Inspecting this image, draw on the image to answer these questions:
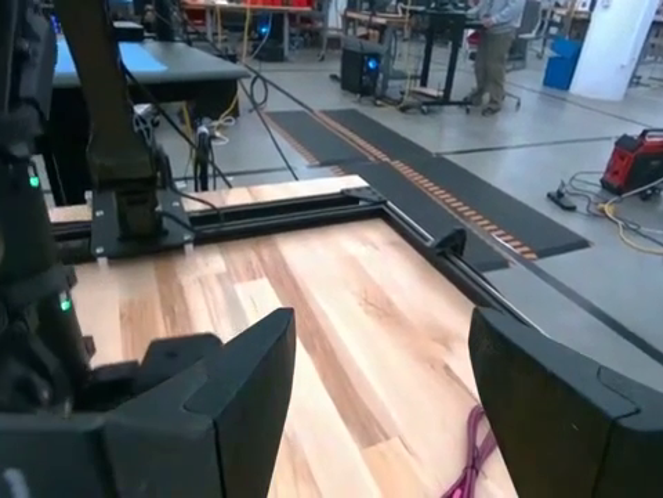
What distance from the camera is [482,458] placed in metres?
0.37

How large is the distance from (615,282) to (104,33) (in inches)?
95.25

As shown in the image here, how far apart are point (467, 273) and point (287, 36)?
19.794 feet

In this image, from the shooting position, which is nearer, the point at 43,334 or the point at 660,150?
the point at 43,334

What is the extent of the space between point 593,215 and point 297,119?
2.56m

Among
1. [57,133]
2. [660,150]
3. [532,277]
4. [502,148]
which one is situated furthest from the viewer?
[502,148]

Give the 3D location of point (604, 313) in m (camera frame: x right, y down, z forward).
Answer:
(1.224, 0.288, 1.959)

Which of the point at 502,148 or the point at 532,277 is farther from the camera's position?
the point at 502,148

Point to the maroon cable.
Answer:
(468,464)

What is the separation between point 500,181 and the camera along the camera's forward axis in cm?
316.2

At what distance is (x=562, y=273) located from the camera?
2229 mm

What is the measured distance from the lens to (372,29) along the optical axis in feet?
16.90

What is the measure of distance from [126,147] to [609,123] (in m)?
5.39

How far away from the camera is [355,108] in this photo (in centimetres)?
459.1

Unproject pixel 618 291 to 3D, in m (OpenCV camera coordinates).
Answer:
(1.390, 0.204, 2.117)

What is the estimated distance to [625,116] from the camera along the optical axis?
4857 mm

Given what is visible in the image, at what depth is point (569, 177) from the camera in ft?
10.90

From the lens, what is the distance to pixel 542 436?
0.241ft
